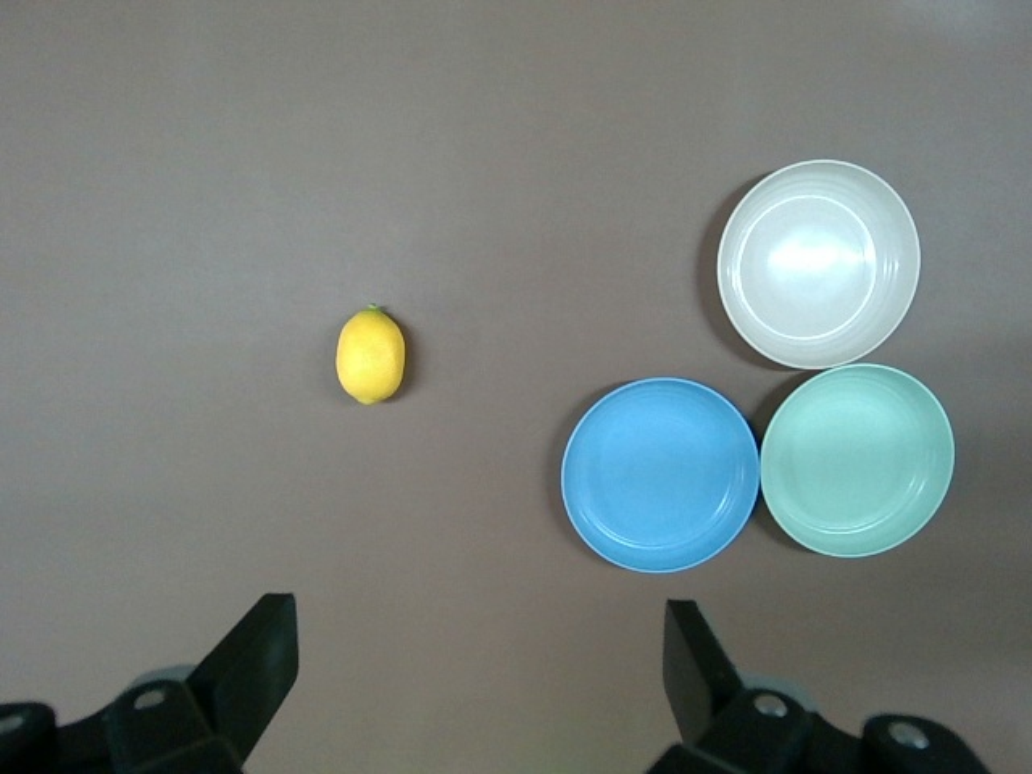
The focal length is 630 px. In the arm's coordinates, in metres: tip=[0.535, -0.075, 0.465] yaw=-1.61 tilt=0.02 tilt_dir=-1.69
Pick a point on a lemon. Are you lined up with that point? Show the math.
Lemon: pixel (371, 347)
Going straight down, the gripper lands at: (503, 414)
Offset right in the picture: about -0.117 m
Offset up in the picture: about 0.071 m
Picture right, in the arm's axes = (cos(yaw), sin(yaw)) = (cos(-1.61), sin(-1.61)) = (-0.039, -0.999)
Picture up, in the arm's axes = (-sin(yaw), cos(yaw)) = (0.999, -0.039)
Move = offset right * picture right + offset up * picture up = -0.117 * (-0.039, -0.999) + 0.071 * (0.999, -0.039) = (0.075, 0.114) m
New position = tip + move = (0.535, -0.075) + (0.075, 0.114) = (0.610, 0.039) m
Length of the move = sqrt(0.075^2 + 0.114^2) = 0.136 m
Lined up (within 0.02 m)? 0.136 >= 0.02, so no
